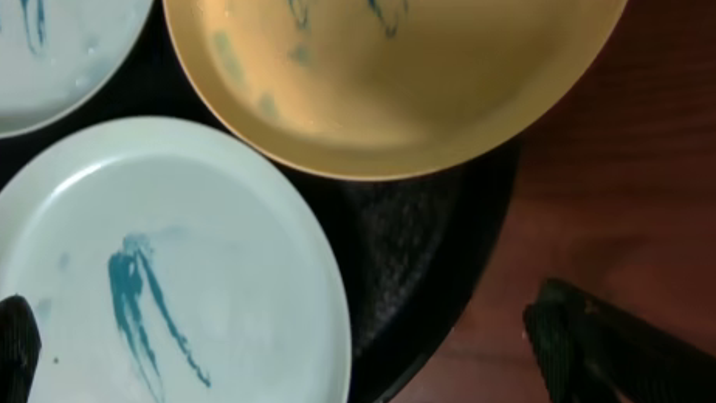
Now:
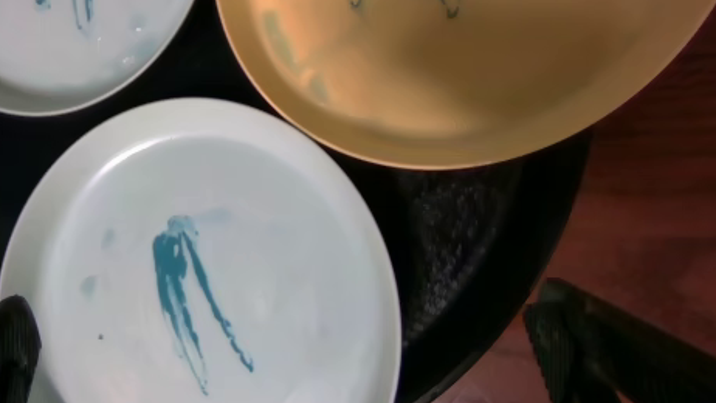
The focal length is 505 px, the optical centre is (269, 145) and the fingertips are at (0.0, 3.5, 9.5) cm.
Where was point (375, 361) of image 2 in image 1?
[328, 371]
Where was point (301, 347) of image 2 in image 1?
[256, 361]
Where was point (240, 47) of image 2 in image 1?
[191, 65]
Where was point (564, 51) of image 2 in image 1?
[494, 66]
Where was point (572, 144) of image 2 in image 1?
[504, 154]
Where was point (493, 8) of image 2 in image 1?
[428, 26]
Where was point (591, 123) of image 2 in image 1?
[521, 129]
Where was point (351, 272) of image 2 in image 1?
[303, 285]
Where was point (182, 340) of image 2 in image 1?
[138, 358]
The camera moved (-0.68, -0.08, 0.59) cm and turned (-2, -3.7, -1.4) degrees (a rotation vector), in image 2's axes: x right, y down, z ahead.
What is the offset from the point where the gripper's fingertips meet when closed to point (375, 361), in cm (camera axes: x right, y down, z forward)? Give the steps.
In image 1: (328, 371)
Lens distortion: small
Without the rotation = (328, 371) rotated by (2, 3.7, 1.4) degrees = (355, 354)
Shift in x = 355 - 375 = -20 px
Pixels from centre = 355 - 269 = 86 px
Depth = (focal length · move right - pixels from centre · move ahead) / shift = (505 · (-0.68) - 86 · 0.59) / (-20) = (-343.4 - 50.74) / (-20) = -394.14 / (-20) = 19.7 cm
Right of the camera = (x - centre x) · depth / focal length = (375 - 269) · 19.7 / 505 = 4.1 cm
Down from the camera = (y - centre y) · depth / focal length = (361 - 145) · 19.7 / 505 = 8.4 cm
Offset = (right, down, depth) - fingertips = (4.1, 8.4, 19.7) - (0.0, 3.5, 9.5) = (4.1, 4.9, 10.2) cm
If I closed now, would that point be between the fingertips? no
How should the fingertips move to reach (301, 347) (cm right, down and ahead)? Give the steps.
In image 1: (256, 361)
Lens distortion: small
Without the rotation = (256, 361) rotated by (2, 3.7, 1.4) degrees = (284, 340)
Shift in x = 284 - 301 = -17 px
Pixels from centre = 284 - 269 = 15 px
Depth = (focal length · move right - pixels from centre · move ahead) / shift = (505 · (-0.68) - 15 · 0.59) / (-17) = (-343.4 - 8.85) / (-17) = -352.25 / (-17) = 20.7 cm
Right of the camera = (x - centre x) · depth / focal length = (301 - 269) · 20.7 / 505 = 1.3 cm
Down from the camera = (y - centre y) · depth / focal length = (347 - 145) · 20.7 / 505 = 8.3 cm
Offset = (right, down, depth) - fingertips = (1.3, 8.3, 20.7) - (0.0, 3.5, 9.5) = (1.3, 4.8, 11.2) cm
If I closed now, would that point be between the fingertips? no
